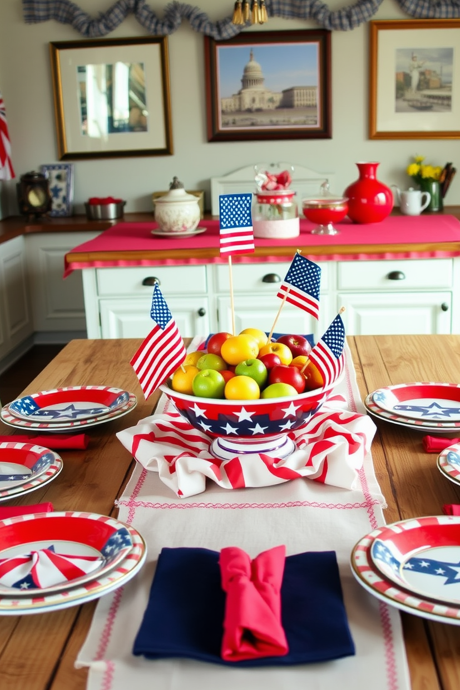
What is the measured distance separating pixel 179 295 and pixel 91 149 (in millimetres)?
2293

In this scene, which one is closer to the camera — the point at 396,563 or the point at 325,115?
the point at 396,563

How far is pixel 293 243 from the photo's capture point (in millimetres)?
3383

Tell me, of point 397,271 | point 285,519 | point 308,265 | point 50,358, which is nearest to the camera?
point 285,519

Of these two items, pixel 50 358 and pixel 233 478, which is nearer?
pixel 233 478

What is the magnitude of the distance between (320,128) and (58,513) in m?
4.41

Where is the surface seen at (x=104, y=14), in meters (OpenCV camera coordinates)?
(-0.76, -2.01, 5.05)

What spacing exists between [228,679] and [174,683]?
55 millimetres

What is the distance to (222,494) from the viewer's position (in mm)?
1303

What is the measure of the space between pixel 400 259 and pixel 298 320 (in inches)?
18.8

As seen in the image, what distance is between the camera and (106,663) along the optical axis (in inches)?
33.5

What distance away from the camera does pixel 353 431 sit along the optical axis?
57.0 inches

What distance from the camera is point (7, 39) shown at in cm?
522

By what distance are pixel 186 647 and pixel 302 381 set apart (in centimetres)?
58

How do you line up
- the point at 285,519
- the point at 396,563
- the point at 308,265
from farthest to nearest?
the point at 308,265 > the point at 285,519 > the point at 396,563

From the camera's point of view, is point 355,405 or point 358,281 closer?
point 355,405

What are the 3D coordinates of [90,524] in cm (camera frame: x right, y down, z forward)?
(-19, 25, 113)

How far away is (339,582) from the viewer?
99 cm

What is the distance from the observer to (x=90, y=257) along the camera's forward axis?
3337 millimetres

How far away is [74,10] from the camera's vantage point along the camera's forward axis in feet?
16.6

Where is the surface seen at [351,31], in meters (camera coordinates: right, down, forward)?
(0.74, -1.90, 5.02)

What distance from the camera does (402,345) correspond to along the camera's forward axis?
2.20m

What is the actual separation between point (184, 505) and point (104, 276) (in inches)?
87.7
